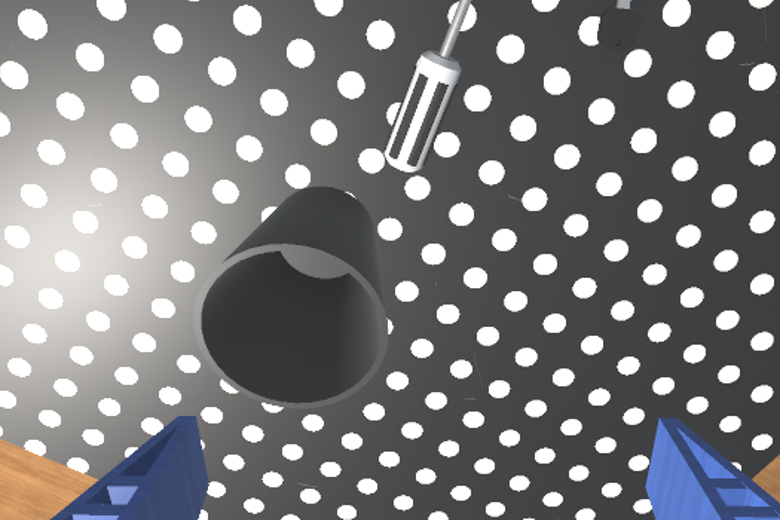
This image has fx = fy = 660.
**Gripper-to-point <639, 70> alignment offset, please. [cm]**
right: 10 cm / up: 0 cm

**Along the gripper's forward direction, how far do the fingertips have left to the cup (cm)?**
22 cm

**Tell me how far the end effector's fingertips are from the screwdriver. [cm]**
23 cm

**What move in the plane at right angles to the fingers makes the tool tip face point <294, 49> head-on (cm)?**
left: 6 cm / up: 1 cm

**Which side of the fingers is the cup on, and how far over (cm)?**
left: 7 cm

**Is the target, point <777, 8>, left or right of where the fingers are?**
right

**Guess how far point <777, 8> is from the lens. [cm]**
31 cm

